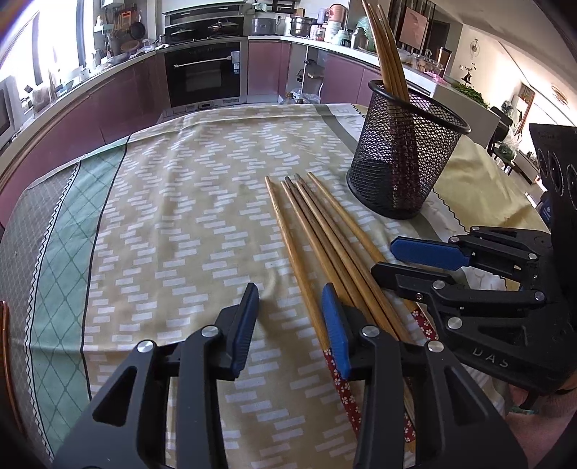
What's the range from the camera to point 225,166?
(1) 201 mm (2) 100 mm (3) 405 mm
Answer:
(1)
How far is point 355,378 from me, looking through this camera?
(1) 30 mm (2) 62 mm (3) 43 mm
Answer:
(2)
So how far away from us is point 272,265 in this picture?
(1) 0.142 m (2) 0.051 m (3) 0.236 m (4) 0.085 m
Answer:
(1)
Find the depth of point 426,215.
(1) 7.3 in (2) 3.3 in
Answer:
(1)
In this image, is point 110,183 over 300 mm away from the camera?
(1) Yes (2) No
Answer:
(2)
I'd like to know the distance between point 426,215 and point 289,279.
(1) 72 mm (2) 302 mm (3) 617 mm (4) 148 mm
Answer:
(4)
